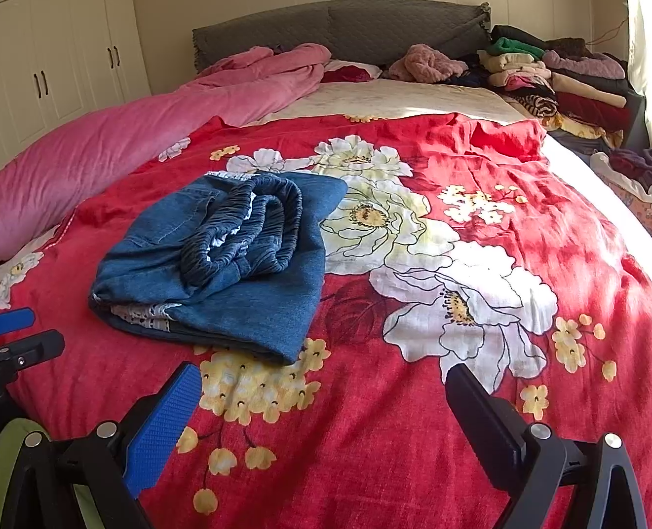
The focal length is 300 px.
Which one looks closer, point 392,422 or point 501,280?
point 392,422

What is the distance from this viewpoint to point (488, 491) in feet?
0.354

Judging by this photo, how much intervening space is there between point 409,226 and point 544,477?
261 mm

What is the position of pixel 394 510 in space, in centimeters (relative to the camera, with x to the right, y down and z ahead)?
(3.4, 12.0, 11.0)

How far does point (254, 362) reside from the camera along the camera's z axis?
0.613ft

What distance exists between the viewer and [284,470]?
132 mm

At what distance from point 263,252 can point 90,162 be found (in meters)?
0.562

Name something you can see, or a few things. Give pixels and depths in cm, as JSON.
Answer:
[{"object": "pants", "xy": [223, 259], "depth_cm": 19.7}]

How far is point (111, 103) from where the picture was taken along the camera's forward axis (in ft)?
6.184

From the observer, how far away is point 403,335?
18.8 cm

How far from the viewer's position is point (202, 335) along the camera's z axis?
18.7cm

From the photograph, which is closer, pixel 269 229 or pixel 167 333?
pixel 167 333

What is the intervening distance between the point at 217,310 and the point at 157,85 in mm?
3130

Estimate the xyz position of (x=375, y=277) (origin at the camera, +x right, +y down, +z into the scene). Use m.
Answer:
(0.037, 0.009, 0.222)

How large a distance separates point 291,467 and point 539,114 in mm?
1699

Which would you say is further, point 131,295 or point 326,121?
point 326,121

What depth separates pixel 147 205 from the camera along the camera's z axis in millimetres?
394

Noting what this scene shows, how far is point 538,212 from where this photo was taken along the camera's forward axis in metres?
0.285
